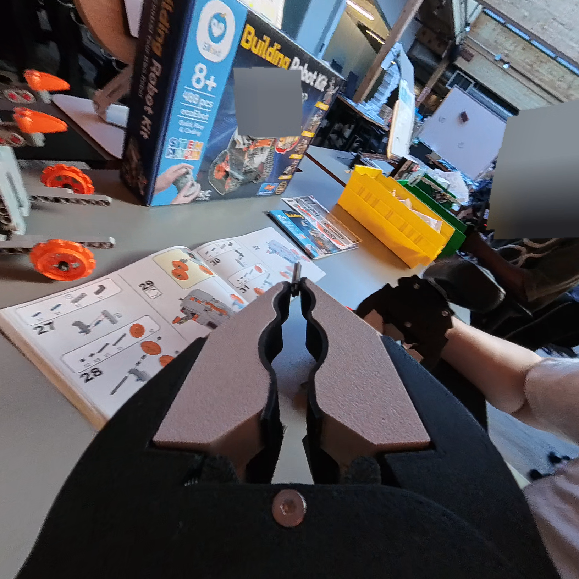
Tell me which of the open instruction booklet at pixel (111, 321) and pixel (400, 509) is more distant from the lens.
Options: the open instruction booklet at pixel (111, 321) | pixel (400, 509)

the open instruction booklet at pixel (111, 321)

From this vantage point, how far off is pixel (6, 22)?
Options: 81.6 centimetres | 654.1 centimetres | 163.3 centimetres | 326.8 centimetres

163.3 centimetres

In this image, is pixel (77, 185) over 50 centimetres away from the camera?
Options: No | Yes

No

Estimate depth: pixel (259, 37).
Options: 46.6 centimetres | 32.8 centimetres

32.8 centimetres

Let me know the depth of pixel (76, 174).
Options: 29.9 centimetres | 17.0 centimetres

29.9 centimetres

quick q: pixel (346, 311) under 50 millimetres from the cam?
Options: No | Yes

No

